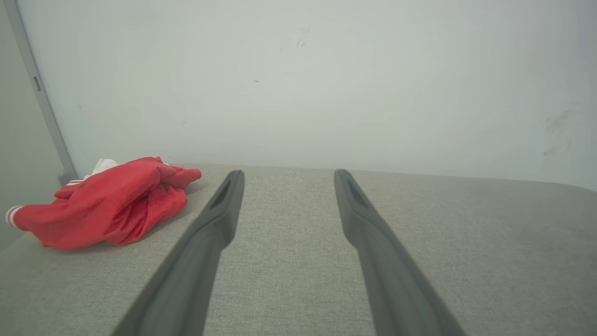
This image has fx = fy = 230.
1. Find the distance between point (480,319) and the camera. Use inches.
8.3
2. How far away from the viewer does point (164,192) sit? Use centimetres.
32.2
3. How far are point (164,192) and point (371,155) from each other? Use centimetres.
53.0
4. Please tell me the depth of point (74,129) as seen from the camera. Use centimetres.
65.6
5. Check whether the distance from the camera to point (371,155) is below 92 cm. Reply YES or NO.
YES
